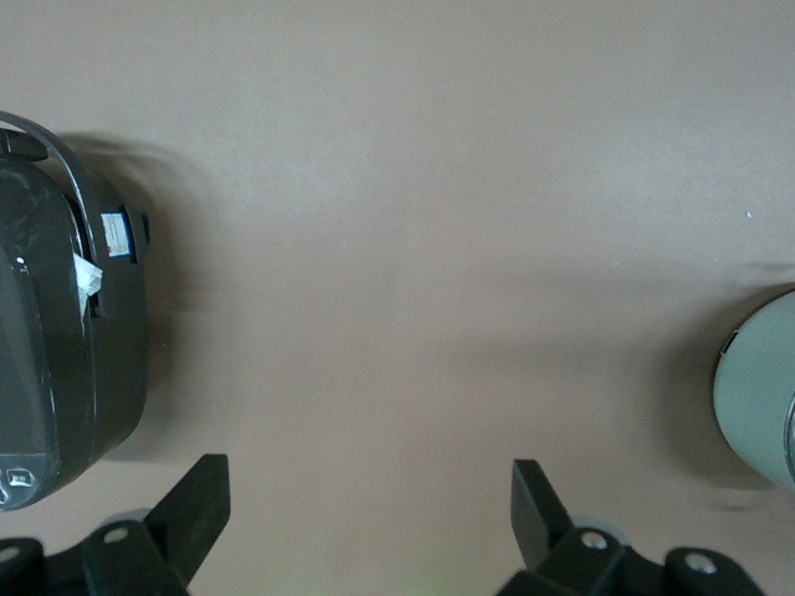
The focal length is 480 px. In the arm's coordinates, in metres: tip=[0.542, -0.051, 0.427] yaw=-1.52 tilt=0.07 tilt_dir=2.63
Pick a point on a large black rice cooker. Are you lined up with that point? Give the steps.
Large black rice cooker: at (56, 361)
Spot straight below the gripper: (406, 301)
Offset right in the picture ≈ -0.317 m
Offset up in the picture ≈ -0.028 m
Picture right, in the arm's axes = (cos(yaw), sin(yaw)) = (cos(-1.52), sin(-1.52)) = (0.051, -0.999)
Picture up, in the arm's axes = (-sin(yaw), cos(yaw)) = (0.999, 0.051)
Move = offset right × picture right + offset up × picture up = -0.317 × (0.051, -0.999) + (-0.028) × (0.999, 0.051) = (-0.044, 0.315) m
Target = tip + move = (0.542, -0.051) + (-0.044, 0.315) = (0.498, 0.264) m
Distance to move = √((-0.044)² + 0.315²) = 0.318 m
Lined up (within 0.02 m)? 0.318 ≥ 0.02, so no
